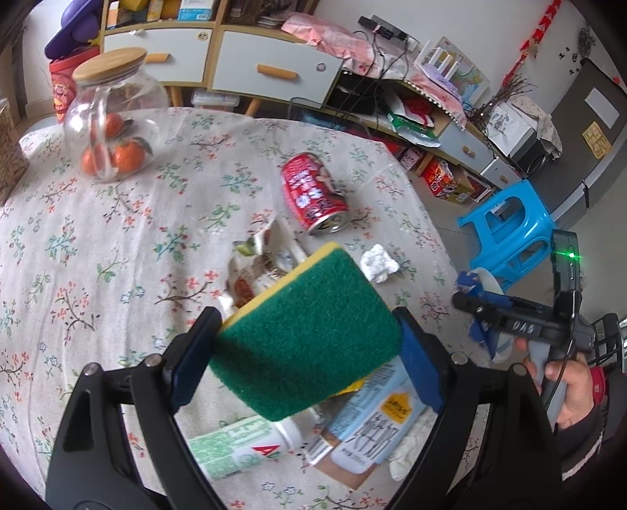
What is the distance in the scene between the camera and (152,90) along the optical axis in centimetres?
17.6

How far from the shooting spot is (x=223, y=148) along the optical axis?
0.921 ft

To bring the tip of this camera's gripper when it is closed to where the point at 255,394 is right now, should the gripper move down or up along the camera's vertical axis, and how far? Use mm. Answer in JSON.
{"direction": "down", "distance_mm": 32}

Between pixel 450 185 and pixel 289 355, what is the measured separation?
4.088 feet

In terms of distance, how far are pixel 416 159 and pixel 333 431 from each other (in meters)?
1.216

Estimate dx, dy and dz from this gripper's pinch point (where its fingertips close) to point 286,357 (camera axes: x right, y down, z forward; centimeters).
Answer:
(-0.7, 1.1, -3.8)

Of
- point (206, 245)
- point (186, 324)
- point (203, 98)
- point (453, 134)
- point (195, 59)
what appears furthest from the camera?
point (453, 134)

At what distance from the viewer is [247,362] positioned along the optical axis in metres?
0.092

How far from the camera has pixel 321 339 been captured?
0.304 ft

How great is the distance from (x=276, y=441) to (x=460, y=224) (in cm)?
126.1

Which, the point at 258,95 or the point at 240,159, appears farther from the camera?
the point at 258,95

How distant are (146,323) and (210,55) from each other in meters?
0.708

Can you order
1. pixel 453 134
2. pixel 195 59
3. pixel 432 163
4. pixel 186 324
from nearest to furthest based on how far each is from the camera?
1. pixel 186 324
2. pixel 195 59
3. pixel 453 134
4. pixel 432 163

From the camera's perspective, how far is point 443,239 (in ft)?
3.029

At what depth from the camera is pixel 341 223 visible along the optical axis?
25.7 centimetres

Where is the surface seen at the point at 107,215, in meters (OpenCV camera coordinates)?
(-0.193, -0.031, 0.177)

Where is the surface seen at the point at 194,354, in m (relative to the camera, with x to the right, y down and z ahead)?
(-0.041, 0.040, 0.076)

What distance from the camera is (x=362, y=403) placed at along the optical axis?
14.3 cm

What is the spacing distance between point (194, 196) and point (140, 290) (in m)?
0.111

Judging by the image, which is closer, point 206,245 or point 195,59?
point 206,245

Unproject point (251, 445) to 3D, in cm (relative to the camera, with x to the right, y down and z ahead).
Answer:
(-3.2, 12.0, 10.6)

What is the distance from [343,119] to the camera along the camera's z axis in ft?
2.617

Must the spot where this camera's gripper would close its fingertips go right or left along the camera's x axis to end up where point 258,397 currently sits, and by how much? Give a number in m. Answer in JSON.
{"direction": "left", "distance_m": 0.021}

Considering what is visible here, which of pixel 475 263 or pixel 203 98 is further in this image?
pixel 475 263

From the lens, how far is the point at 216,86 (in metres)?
0.579

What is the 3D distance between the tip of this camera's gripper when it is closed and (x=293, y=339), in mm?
38

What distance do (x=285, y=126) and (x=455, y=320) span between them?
1.246 feet
